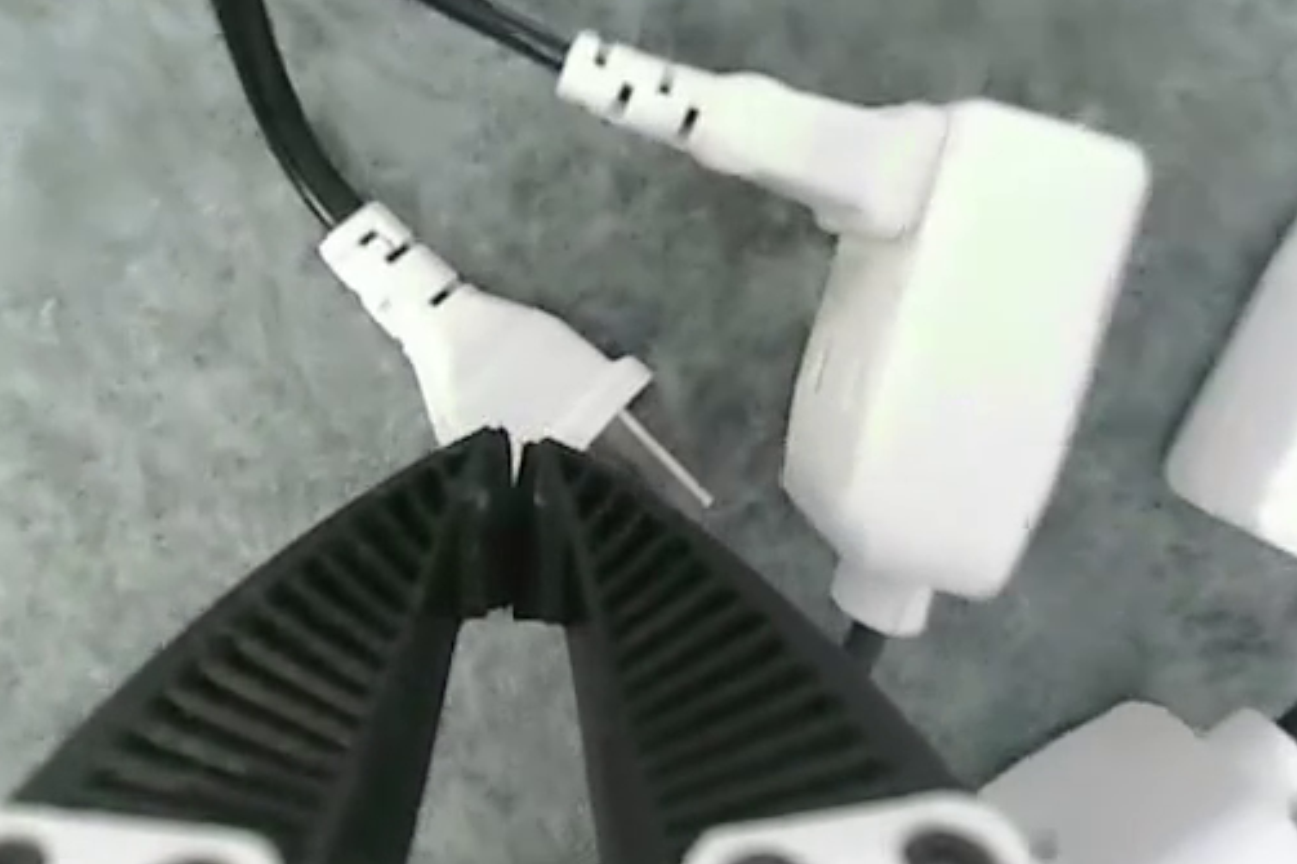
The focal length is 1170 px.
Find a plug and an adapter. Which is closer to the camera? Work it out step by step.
Plug: at (504, 364), depth ≈ 13.9 cm
Adapter: at (963, 349), depth ≈ 11.6 cm
Compare the depths: 11.6 < 13.9
Closer to the camera: adapter
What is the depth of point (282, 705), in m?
0.088
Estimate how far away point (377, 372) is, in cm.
14.4
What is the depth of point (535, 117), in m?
0.140
